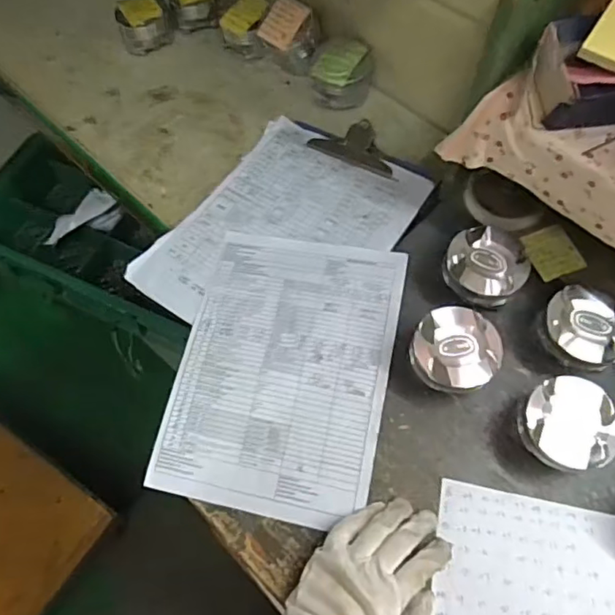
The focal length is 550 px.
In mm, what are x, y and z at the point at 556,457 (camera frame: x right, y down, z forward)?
(213, 129, 484)

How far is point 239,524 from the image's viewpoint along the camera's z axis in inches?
19.93

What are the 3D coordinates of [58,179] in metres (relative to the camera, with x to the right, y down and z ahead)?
(-0.430, -0.221, 0.929)

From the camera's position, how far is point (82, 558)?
1.122 metres

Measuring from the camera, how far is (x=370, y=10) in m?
0.702

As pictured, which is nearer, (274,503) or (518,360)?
(274,503)

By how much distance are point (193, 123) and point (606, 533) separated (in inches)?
26.18

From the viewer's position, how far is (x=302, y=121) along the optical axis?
0.729 m

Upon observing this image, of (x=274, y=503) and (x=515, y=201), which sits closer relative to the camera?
(x=274, y=503)

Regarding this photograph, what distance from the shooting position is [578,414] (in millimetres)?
499

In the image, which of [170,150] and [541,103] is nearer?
[541,103]

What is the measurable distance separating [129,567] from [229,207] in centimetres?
91.6

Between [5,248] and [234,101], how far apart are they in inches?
16.66

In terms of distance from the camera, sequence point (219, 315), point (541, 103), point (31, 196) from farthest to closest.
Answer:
point (31, 196) → point (219, 315) → point (541, 103)

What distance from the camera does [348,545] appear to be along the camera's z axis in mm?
473

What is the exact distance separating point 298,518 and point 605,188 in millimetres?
392

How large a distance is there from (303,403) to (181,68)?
0.553 meters

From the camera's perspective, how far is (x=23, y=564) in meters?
1.089

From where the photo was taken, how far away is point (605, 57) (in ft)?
1.481

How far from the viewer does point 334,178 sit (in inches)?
26.81

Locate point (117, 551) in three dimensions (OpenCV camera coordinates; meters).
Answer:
(-0.416, 0.534, 1.183)

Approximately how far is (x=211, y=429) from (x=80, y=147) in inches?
17.17

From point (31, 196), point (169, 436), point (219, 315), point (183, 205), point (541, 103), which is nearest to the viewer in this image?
point (541, 103)
